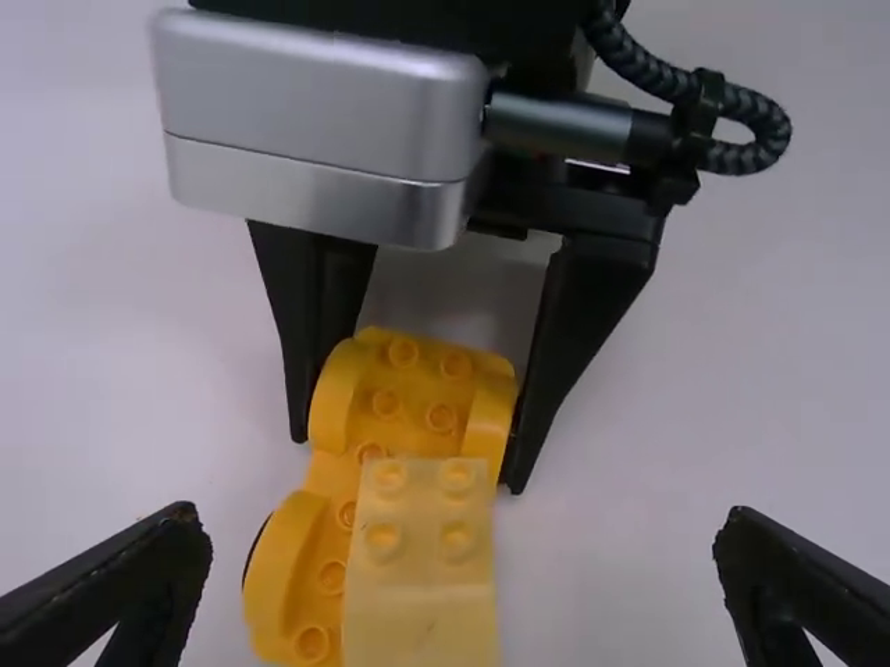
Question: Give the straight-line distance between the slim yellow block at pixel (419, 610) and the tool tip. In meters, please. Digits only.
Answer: 0.036

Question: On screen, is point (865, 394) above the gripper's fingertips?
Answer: yes

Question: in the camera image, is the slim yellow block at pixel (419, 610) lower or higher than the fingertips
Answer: lower

